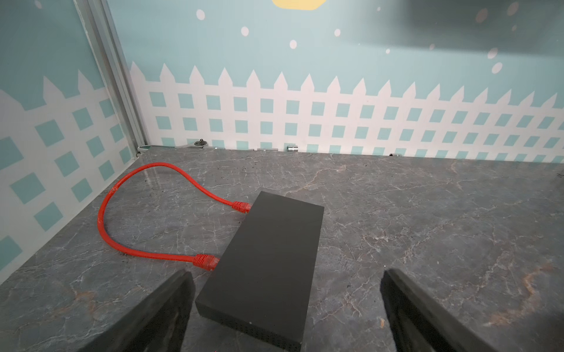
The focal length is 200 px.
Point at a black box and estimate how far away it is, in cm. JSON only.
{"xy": [253, 296], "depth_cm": 18.6}
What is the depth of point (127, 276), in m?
0.221
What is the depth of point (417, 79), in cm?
44.4
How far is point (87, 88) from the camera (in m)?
0.358
